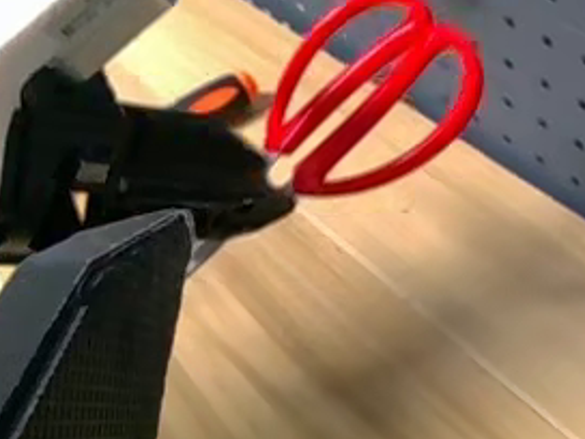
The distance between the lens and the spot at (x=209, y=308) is 0.41 metres.
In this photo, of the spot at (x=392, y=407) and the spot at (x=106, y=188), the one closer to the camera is the spot at (x=106, y=188).
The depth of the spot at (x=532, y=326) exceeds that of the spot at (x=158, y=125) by 0.10 metres.
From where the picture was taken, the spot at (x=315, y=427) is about 0.36 metres away.
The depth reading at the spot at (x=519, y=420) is 0.34 metres.
